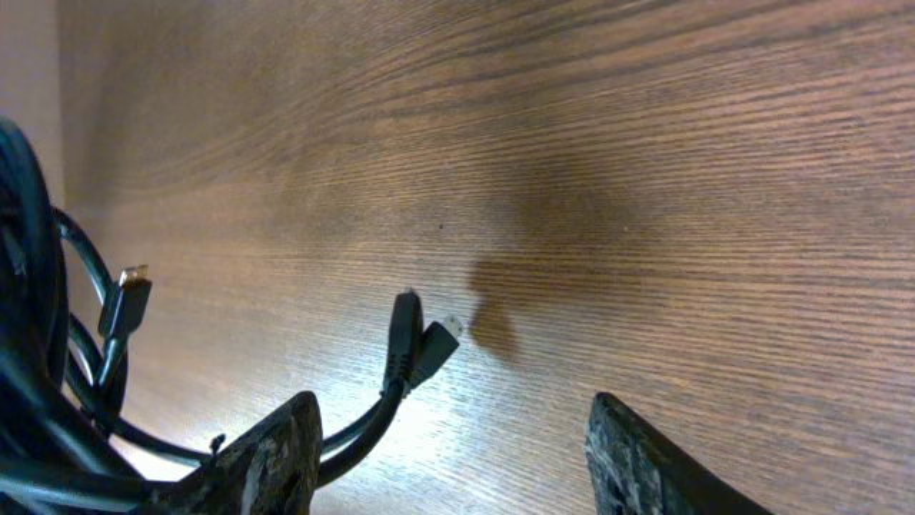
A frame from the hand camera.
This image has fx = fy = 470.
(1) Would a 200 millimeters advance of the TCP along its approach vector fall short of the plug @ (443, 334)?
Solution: no
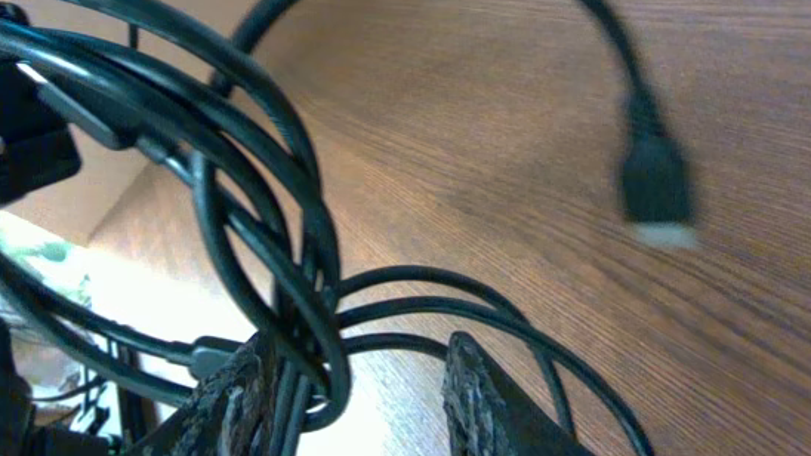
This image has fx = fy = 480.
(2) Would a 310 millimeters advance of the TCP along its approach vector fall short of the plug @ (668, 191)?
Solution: no
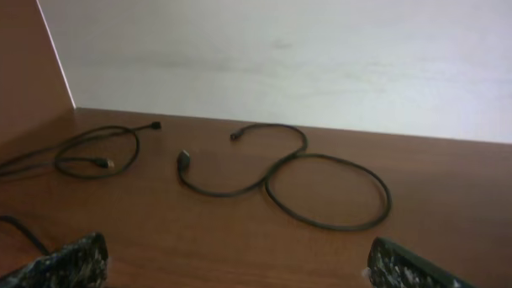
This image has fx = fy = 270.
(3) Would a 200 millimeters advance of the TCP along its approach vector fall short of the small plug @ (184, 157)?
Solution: yes
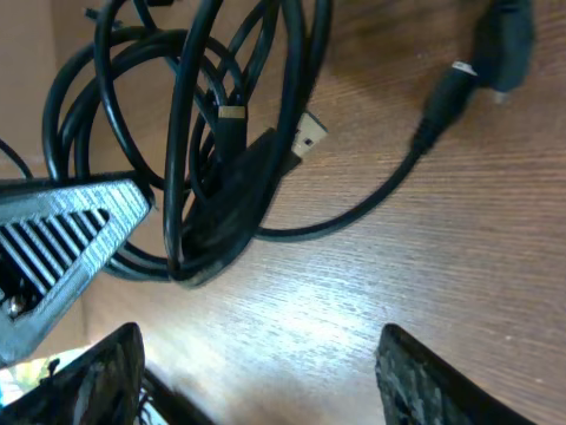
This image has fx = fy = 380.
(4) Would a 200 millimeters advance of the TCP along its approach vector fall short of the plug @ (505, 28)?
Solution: no
